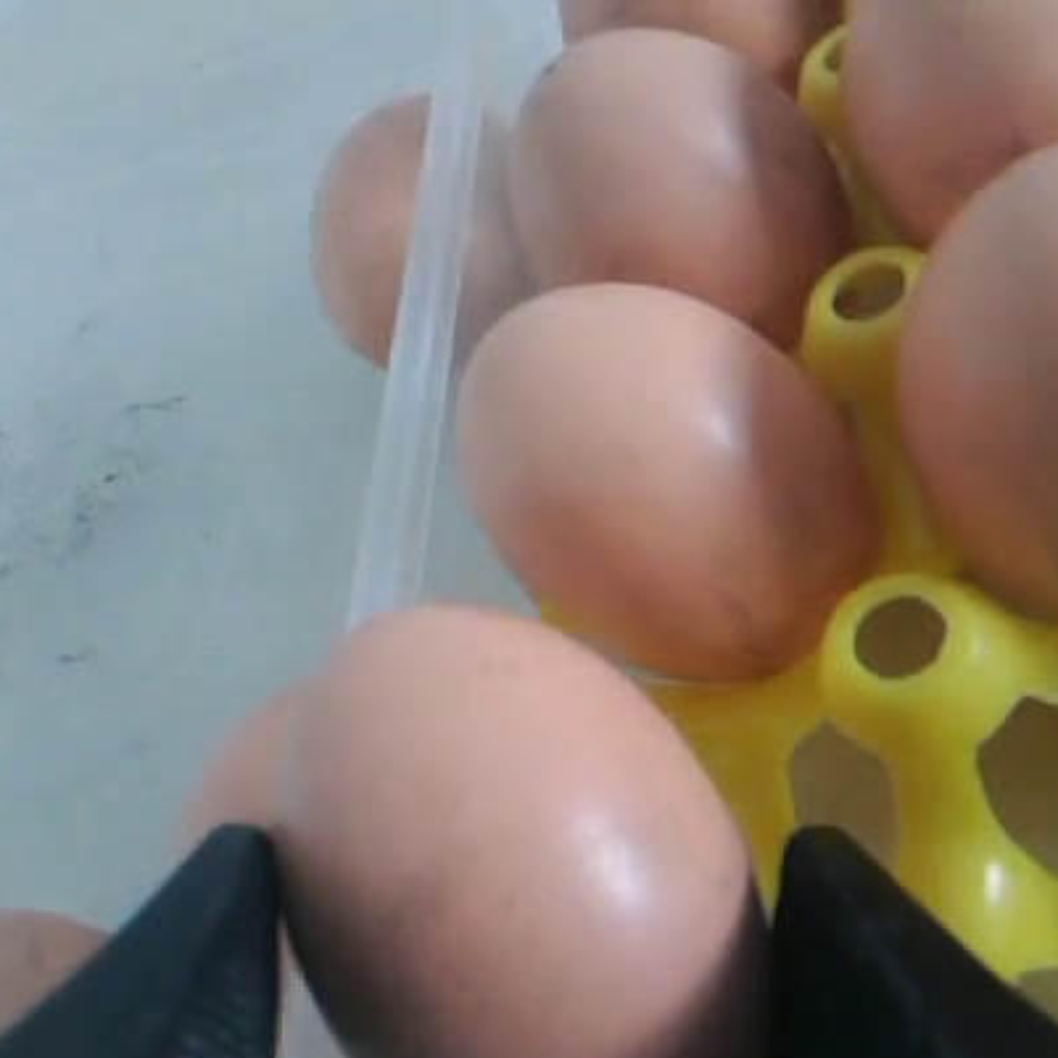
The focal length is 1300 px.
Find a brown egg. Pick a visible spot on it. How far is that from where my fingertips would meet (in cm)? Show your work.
Where the fingertips would meet: pixel (531, 924), depth ~ 12.0 cm
Brown egg: pixel (531, 935), depth ~ 9.9 cm
Ahead = object depth - fingertip depth = 9.9 - 12.0 = -2.1 cm
Right of the fingertips ~ 0.0 cm
Down from the fingertips ~ -0.5 cm
Distance = sqrt(ahead**2 + right**2 + down**2) = sqrt((-2.1)**2 + 0.0**2 + (-0.5)**2) = 2.2 cm
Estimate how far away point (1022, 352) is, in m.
0.124
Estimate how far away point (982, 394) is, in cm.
12.8
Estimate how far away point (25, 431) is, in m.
0.317
